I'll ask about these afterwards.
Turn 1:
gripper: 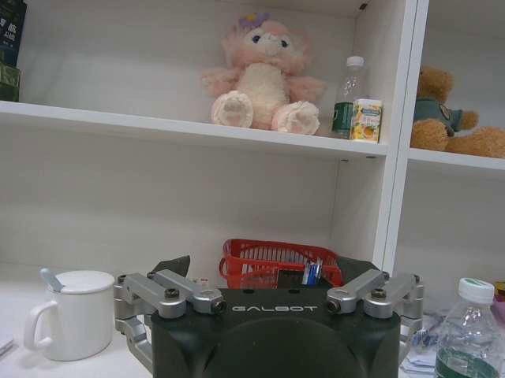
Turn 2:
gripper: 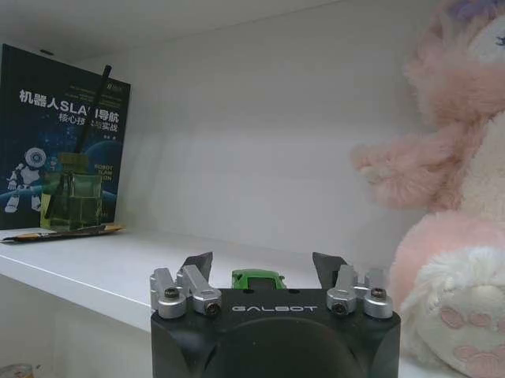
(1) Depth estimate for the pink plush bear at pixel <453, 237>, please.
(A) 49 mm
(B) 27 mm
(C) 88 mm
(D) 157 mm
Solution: D
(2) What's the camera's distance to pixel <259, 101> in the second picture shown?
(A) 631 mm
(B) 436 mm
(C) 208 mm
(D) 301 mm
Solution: B
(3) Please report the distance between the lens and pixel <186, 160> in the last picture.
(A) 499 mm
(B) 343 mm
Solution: A
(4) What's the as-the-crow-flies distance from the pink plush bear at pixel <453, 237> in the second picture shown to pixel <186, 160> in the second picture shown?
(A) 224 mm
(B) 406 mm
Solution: B
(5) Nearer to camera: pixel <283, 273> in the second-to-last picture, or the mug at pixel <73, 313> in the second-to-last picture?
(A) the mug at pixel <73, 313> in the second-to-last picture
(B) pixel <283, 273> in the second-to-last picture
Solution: A
